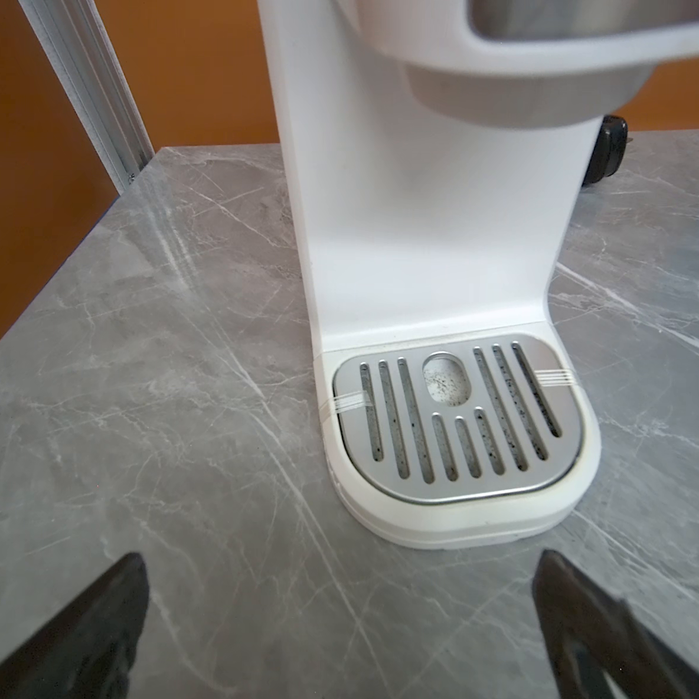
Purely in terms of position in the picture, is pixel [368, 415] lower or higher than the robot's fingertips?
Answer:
In the picture, pixel [368, 415] appears higher than the robot's fingertips.
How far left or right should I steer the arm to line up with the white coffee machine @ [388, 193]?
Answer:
Centering the tool tip on the white coffee machine @ [388, 193] calls for a sideways translation of 1.7 cm right.
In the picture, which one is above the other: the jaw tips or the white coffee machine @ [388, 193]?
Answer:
The white coffee machine @ [388, 193] appears above the jaw tips in the picture.
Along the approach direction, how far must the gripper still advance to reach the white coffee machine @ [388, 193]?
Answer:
Along where the gripper points, the separation between its tips and the white coffee machine @ [388, 193] is 9.2 cm.
